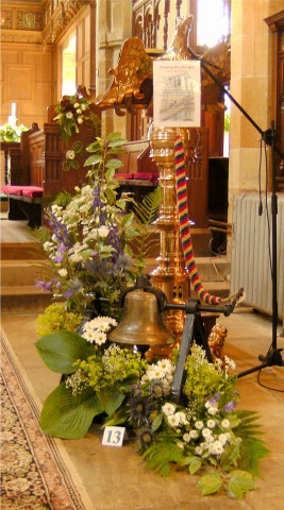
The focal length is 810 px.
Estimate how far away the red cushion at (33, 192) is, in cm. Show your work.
Endpoints: (21, 192), (43, 192)
Physical size ≈ 22.3 cm
Size in pixels = 43 − 21 = 22 px
Depth = focal length × physical size ÷ size in pixels = 810 × 22.3 ÷ 22 = 821.0 cm
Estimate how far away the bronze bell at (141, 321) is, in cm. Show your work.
Endpoints: (109, 337), (172, 337)
Physical size ≈ 23.9 cm
Size in pixels = 172 − 109 = 63 px
Depth = focal length × physical size ÷ size in pixels = 810 × 23.9 ÷ 63 = 307.3 cm
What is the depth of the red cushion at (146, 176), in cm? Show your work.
Endpoints: (133, 175), (158, 177)
Physical size ≈ 24.6 cm
Size in pixels = √((158 − 133)² + (177 − 175)²) = 25 px
Depth = focal length × physical size ÷ size in pixels = 810 × 24.6 ÷ 25 = 797.0 cm
